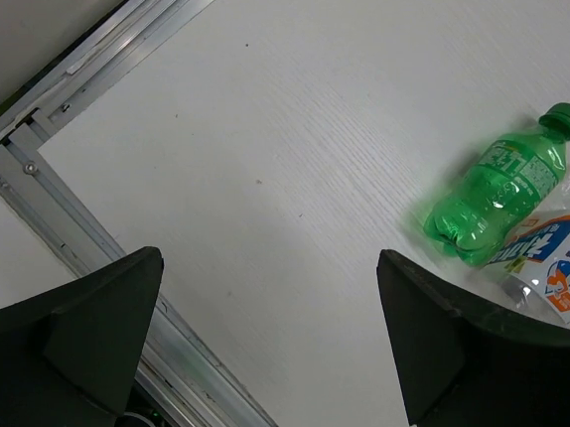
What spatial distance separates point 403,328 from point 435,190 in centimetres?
26.8

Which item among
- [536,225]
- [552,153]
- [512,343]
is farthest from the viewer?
[536,225]

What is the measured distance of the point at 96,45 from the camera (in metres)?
0.369

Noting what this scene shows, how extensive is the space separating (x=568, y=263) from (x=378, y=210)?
0.153 m

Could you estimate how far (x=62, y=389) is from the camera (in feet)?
0.280

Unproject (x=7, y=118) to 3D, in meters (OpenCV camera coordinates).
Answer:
(-0.269, -0.092, 0.371)

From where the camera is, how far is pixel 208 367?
0.356 m

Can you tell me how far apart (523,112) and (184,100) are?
0.315 m

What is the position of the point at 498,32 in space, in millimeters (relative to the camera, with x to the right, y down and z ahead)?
(199, -170, 363)

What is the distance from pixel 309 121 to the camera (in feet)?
1.167

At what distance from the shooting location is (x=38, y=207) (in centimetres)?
35.9

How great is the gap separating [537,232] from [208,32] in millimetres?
338

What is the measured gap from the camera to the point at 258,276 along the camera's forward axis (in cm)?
35.3

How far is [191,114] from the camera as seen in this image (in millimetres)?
352

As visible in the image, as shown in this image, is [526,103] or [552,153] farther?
[526,103]

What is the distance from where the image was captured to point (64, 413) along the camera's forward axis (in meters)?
0.086

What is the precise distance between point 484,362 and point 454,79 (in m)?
0.349

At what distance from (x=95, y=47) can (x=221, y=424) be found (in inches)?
14.79

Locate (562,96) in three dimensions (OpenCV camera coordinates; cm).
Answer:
(26.1, -11.0, 36.5)

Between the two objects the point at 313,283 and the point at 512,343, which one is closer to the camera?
the point at 512,343

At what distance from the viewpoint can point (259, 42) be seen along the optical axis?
0.355m

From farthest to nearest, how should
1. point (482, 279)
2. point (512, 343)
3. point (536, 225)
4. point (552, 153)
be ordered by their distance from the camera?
point (482, 279)
point (536, 225)
point (552, 153)
point (512, 343)
